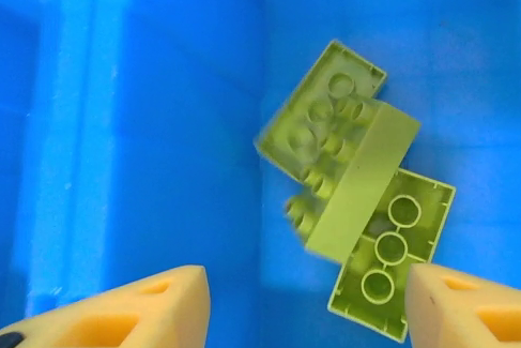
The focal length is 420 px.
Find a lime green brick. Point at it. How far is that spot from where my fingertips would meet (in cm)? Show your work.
Where the fingertips would meet: at (305, 286), depth ~ 9.3 cm
Lime green brick: at (400, 238), depth ~ 16.7 cm
Forward = object depth - fingertip depth = 16.7 - 9.3 = 7.4 cm
Right of the fingertips ~ 3.9 cm
Down from the fingertips ~ 0.9 cm
Total distance = sqrt(forward**2 + right**2 + down**2) = sqrt(7.4**2 + 3.9**2 + 0.9**2) = 8.4 cm
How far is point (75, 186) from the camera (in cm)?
10.9
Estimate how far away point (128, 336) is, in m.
0.06
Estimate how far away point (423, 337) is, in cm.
8.1
